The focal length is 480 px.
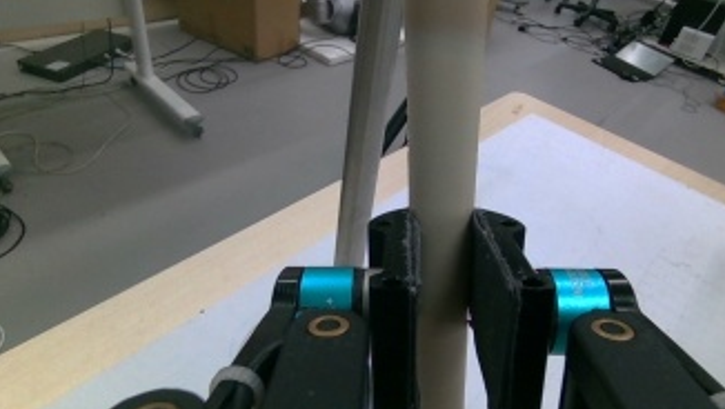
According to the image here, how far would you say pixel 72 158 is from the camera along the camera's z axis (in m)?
1.59

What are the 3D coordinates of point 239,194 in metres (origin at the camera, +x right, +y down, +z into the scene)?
(-0.385, -0.029, 1.558)

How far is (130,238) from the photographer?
4.453 ft

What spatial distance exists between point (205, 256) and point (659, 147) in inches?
91.70

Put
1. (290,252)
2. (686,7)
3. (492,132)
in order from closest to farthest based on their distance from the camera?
(290,252), (492,132), (686,7)

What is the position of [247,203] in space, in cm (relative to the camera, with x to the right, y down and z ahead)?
(-35.2, -0.1, 153.1)

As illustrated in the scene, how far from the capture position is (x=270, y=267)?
449mm

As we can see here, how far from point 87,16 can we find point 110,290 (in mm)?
1020

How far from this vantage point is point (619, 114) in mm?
2403

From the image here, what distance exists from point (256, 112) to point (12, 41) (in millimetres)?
1071

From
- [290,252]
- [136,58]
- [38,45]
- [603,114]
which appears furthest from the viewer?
[603,114]

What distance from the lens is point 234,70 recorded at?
221.7cm

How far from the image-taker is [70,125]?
1.73 meters

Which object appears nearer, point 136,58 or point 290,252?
point 290,252

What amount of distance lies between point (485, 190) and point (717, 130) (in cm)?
253.9

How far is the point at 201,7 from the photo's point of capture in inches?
90.78

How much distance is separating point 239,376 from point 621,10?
14.459 ft

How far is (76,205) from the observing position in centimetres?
143.1

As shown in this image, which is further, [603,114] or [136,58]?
[603,114]

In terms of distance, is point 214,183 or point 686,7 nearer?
point 214,183

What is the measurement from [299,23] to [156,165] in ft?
3.60

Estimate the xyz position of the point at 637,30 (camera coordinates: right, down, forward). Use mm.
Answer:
(1933, -1228, 3309)

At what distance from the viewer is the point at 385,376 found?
0.08 m
